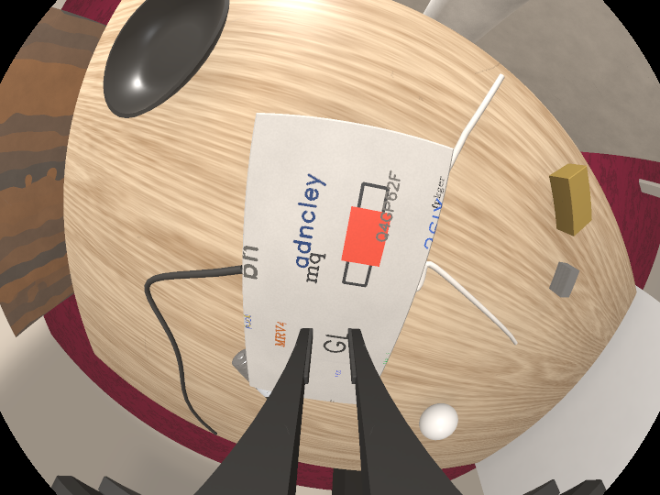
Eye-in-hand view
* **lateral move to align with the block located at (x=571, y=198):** right by 17.0 cm
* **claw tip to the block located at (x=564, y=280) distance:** 20.4 cm
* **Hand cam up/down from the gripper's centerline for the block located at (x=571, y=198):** up
